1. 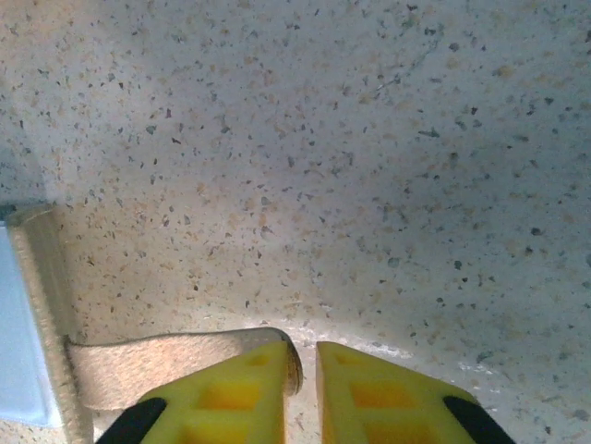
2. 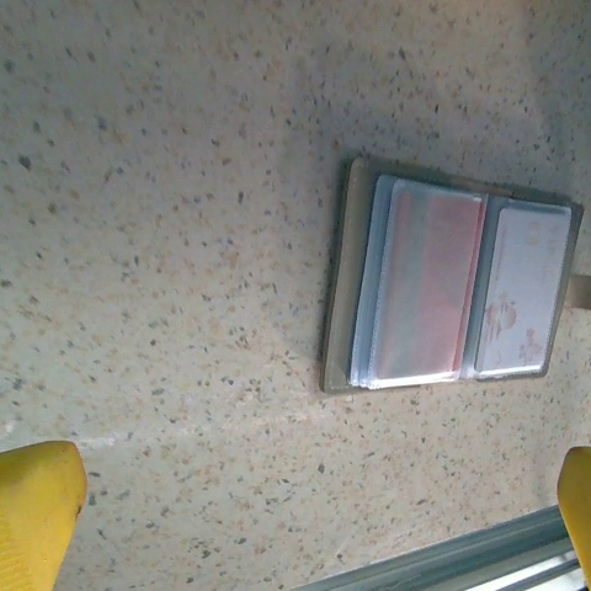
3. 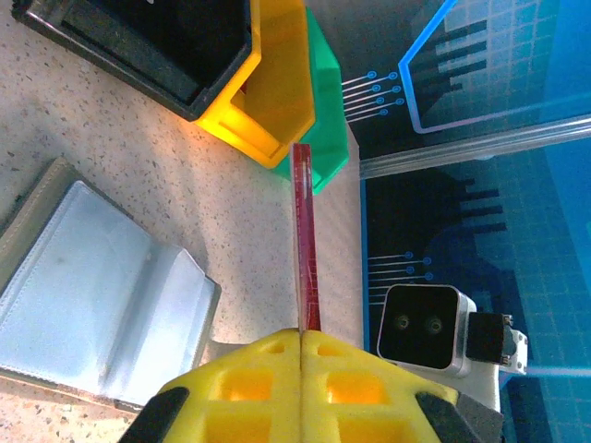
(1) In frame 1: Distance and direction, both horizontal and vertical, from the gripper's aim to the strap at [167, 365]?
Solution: 2.0 inches to the left, 1.3 inches down.
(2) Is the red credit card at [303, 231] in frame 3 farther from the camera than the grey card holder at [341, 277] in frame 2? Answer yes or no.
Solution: No.
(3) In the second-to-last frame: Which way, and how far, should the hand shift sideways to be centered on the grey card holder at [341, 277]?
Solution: 0.3 inches to the right.
